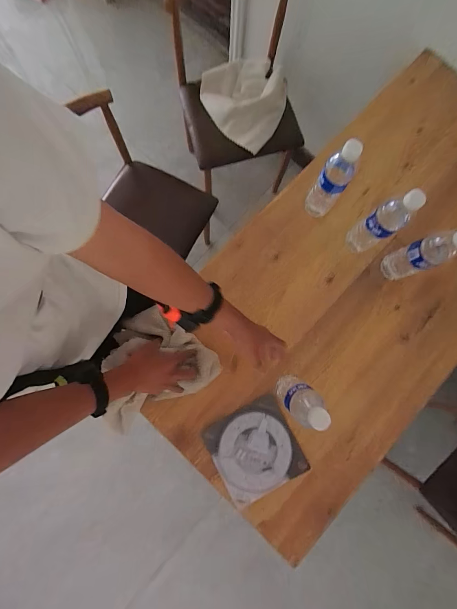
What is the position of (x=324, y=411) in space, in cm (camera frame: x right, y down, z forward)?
(14.5, 16.3, 45.2)

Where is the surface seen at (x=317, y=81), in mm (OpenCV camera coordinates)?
(338, -848, 1132)

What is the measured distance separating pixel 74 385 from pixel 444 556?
154.6 centimetres

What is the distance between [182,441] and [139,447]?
0.799 m

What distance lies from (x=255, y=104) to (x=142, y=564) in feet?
5.810

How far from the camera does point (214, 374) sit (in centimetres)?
63.6

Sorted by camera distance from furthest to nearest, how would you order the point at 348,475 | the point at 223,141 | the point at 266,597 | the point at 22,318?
the point at 266,597
the point at 223,141
the point at 348,475
the point at 22,318

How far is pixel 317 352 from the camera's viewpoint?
0.675 m

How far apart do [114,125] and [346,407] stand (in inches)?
39.05

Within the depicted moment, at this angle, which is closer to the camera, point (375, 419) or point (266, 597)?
point (375, 419)

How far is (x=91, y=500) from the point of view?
1297 millimetres

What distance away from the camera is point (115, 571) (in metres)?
1.211

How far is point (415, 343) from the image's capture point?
2.223 feet

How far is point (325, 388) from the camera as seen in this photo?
666mm

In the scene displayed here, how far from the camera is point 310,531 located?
2.015 feet

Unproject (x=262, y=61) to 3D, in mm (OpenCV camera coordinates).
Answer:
(123, -878, 1076)

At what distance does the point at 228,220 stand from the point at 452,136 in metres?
0.904

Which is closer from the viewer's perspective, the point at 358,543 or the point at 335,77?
the point at 335,77

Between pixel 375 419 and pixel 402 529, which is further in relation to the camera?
pixel 402 529

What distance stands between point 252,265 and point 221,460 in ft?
1.420

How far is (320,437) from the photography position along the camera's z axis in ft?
2.071

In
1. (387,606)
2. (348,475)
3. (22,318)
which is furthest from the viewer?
(387,606)

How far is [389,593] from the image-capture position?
1.191 meters
